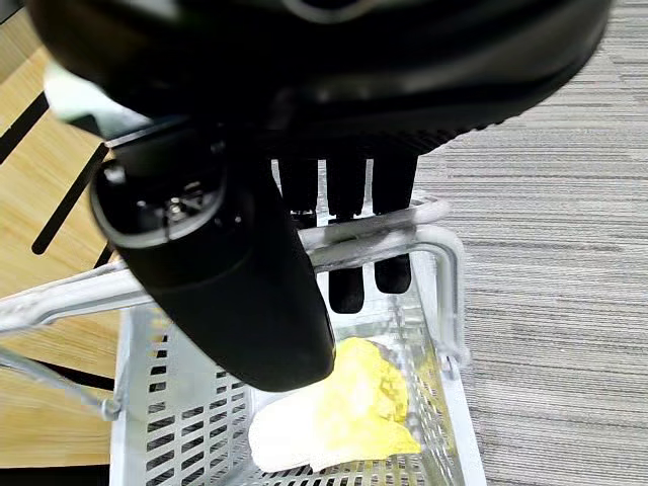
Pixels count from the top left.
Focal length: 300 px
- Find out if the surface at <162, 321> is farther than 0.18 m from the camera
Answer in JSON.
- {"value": true}
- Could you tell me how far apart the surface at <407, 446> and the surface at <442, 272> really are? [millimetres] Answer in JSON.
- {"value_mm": 245}
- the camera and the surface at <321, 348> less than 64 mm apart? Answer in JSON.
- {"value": false}
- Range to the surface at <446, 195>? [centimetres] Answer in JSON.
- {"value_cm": 77.4}
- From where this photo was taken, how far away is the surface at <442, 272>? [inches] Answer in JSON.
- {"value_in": 4.6}
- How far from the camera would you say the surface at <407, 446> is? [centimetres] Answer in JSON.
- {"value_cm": 28.7}
